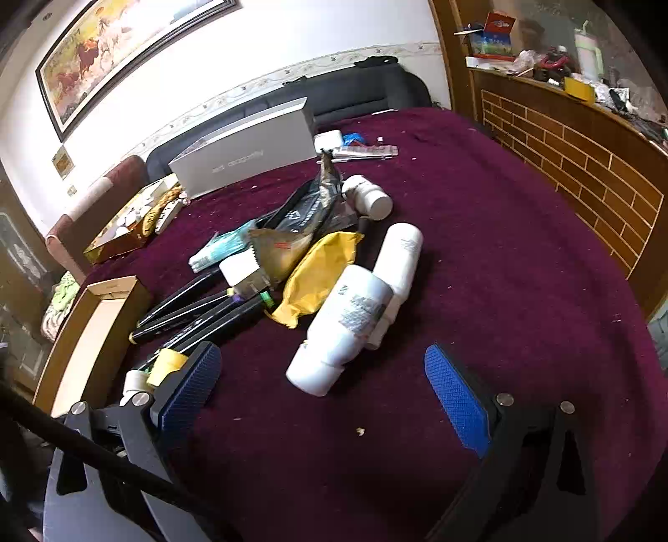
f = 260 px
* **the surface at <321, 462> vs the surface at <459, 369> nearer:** surface at <459, 369>
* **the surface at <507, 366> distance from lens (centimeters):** 12.7
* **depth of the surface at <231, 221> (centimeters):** 36.1
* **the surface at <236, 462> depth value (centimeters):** 13.4
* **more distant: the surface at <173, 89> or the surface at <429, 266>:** surface at <173, 89>
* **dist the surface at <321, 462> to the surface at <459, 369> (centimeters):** 10.3
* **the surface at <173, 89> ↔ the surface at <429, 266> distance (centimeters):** 191.5
